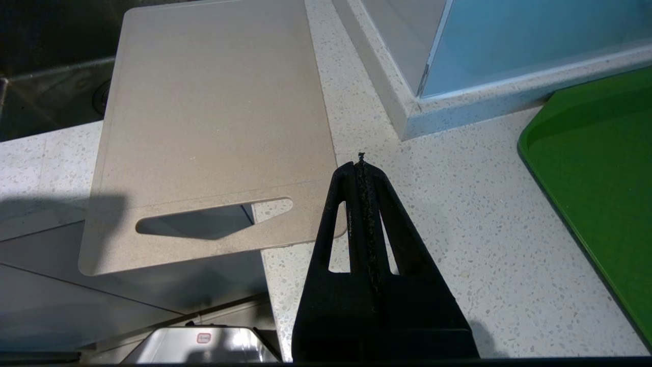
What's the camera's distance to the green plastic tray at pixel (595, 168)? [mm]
About 349 mm.

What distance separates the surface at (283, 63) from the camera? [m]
0.420 m, roughly.

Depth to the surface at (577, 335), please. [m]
Approximately 0.271 m.

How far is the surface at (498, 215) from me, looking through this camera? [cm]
Its depth is about 32.3 cm.

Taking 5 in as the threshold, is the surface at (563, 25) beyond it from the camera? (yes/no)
yes

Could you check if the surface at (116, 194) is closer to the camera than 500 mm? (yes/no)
yes

